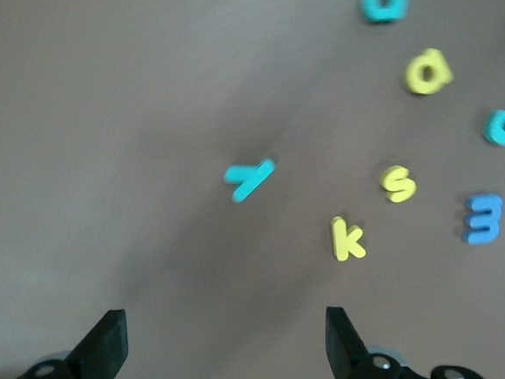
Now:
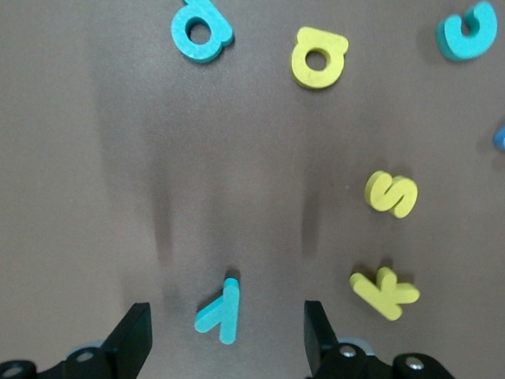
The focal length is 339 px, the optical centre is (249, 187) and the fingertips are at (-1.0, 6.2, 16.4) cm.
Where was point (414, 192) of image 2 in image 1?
[410, 193]
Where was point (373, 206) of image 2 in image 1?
[384, 182]
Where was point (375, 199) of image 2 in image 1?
[388, 180]
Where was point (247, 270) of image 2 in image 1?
[283, 165]
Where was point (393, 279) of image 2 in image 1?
[358, 235]
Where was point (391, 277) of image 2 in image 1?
[358, 233]
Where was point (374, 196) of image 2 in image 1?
[389, 177]
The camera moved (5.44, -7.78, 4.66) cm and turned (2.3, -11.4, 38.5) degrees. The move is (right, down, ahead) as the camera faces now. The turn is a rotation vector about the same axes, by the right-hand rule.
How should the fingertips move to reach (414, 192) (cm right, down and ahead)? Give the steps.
In image 1: (410, 193)
Lens distortion: small
Without the rotation = (410, 193) rotated by (-2.3, 11.4, -38.5) degrees = (464, 70)
Shift in y = 70 - 192 = -122 px
Pixels from centre = 70 - 187 = -117 px
Depth = (focal length * move down - pixels from centre * move ahead) / shift = (339 * (-7.78) - (-117) * 4.66) / (-122) = (-2637.42 - (-545.22)) / (-122) = -2092.2 / (-122) = 17.1 cm
Right of the camera = (x - centre x) * depth / focal length = (414 - 249) * 17.1 / 339 = 8.3 cm
Down from the camera = (y - centre y) * depth / focal length = (192 - 187) * 17.1 / 339 = 0.3 cm
Offset = (right, down, depth) - fingertips = (8.3, 0.3, 17.1) - (-1.0, 6.2, 16.4) = (9.3, -5.9, 0.7) cm
Between the fingers? no
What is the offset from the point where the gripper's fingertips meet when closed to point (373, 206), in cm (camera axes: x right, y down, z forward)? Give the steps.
In image 1: (384, 182)
Lens distortion: small
Without the rotation = (384, 182) rotated by (-2.3, 11.4, -38.5) degrees = (431, 81)
Shift in y = 81 - 206 = -125 px
Pixels from centre = 81 - 187 = -106 px
Depth = (focal length * move down - pixels from centre * move ahead) / shift = (339 * (-7.78) - (-106) * 4.66) / (-125) = (-2637.42 - (-493.96)) / (-125) = -2143.46 / (-125) = 17.1 cm
Right of the camera = (x - centre x) * depth / focal length = (373 - 249) * 17.1 / 339 = 6.3 cm
Down from the camera = (y - centre y) * depth / focal length = (206 - 187) * 17.1 / 339 = 1.0 cm
Offset = (right, down, depth) - fingertips = (6.3, 1.0, 17.1) - (-1.0, 6.2, 16.4) = (7.3, -5.2, 0.7) cm
Between the fingers? no
